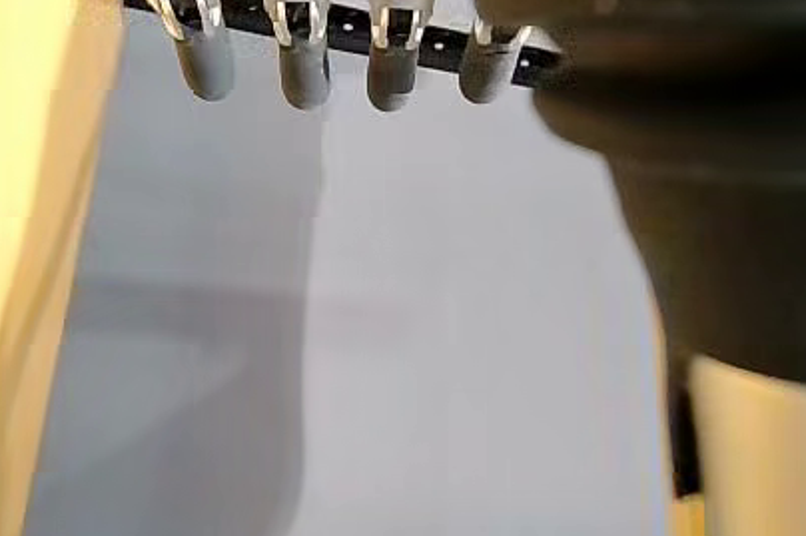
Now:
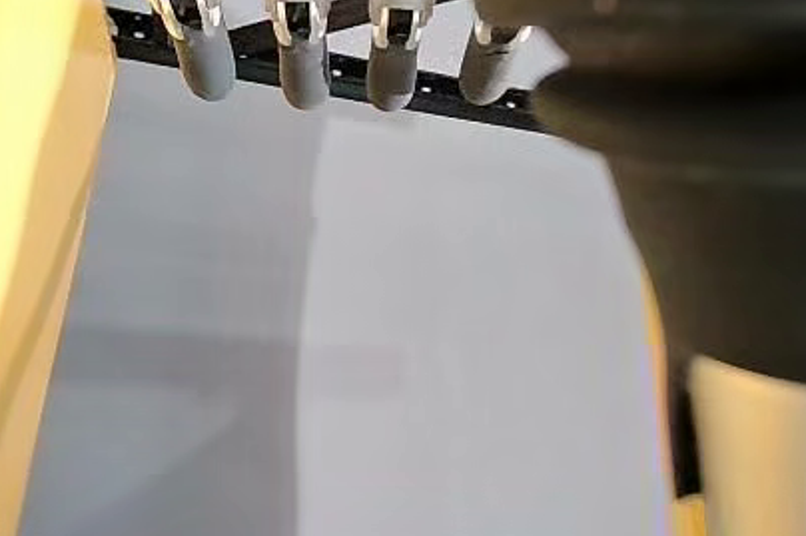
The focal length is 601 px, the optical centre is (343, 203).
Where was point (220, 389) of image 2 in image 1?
[228, 339]
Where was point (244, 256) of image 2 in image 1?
[251, 210]
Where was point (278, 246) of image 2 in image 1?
[285, 201]
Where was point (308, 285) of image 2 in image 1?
[314, 241]
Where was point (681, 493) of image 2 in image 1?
on the gripper
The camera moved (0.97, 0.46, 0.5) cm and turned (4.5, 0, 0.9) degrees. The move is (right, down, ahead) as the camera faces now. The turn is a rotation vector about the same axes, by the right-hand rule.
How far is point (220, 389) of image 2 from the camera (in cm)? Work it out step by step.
Same point in image 1: (228, 339)
Lens distortion: small
Without the rotation = (228, 339) rotated by (-4.5, 0, -0.9) degrees = (228, 391)
Shift in x = 228 − 220 = 8 px, too small to triangulate
Depth by eye ≈ 75.2 cm
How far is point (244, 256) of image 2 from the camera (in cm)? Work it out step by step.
Same point in image 1: (251, 210)
Lens distortion: small
Without the rotation = (251, 210) rotated by (-4.5, 0, -0.9) degrees = (251, 259)
Shift in x = 251 − 244 = 7 px, too small to triangulate
Depth by eye ≈ 80.8 cm
